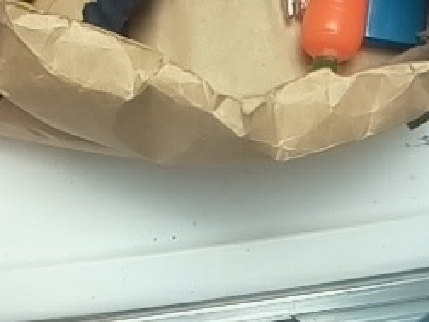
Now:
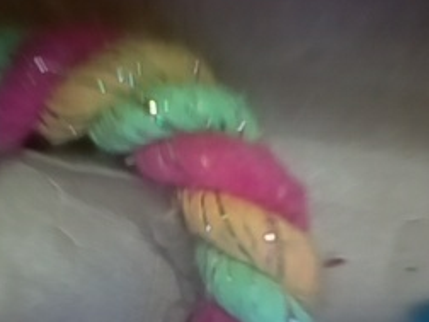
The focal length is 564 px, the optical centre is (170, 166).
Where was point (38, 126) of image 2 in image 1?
out of view
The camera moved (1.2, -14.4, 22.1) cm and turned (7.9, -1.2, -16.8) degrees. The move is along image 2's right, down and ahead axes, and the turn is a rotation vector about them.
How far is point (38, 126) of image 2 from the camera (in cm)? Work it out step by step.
In image 1: out of view, so can't triangulate
Depth ≈ 8.5 cm
